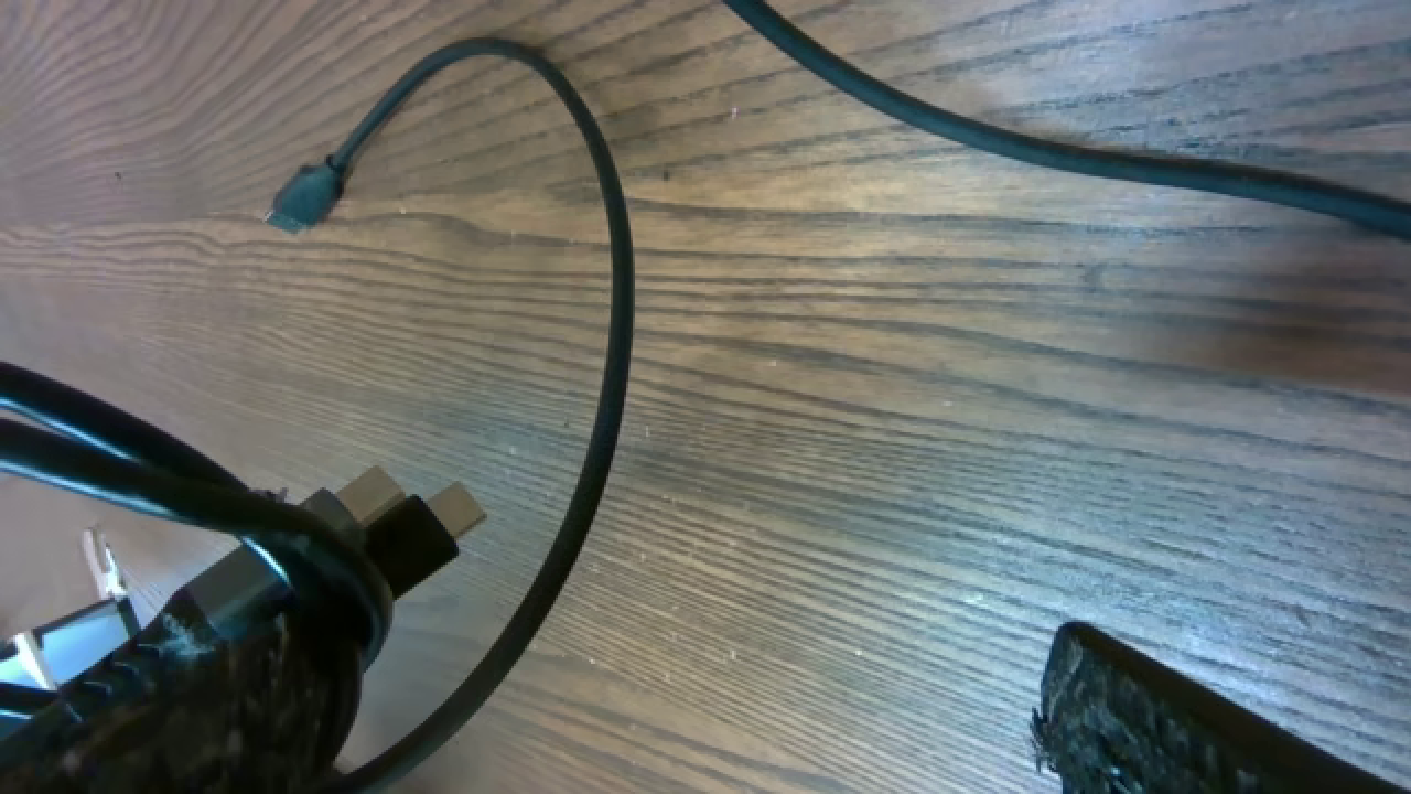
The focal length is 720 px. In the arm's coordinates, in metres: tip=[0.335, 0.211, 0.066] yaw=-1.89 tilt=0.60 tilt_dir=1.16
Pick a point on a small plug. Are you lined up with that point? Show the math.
Small plug: at (305, 199)
Going straight down, the gripper lands at: (904, 443)
Error right in the image: about -0.234 m
Error up in the image: about 0.036 m
Image right, in the arm's axes = (cos(yaw), sin(yaw)) = (cos(-1.89), sin(-1.89)) = (-0.314, -0.949)
Image up, in the arm's axes = (-sin(yaw), cos(yaw)) = (0.949, -0.314)
Move = error right * image right + error up * image up = -0.234 * (-0.314, -0.949) + 0.036 * (0.949, -0.314) = (0.108, 0.211) m
Target = tip + move = (0.335, 0.211) + (0.108, 0.211) = (0.443, 0.422) m
Distance to move = sqrt(0.108^2 + 0.211^2) = 0.237 m
Lined up (within 0.02 m)? 0.237 >= 0.02, so no
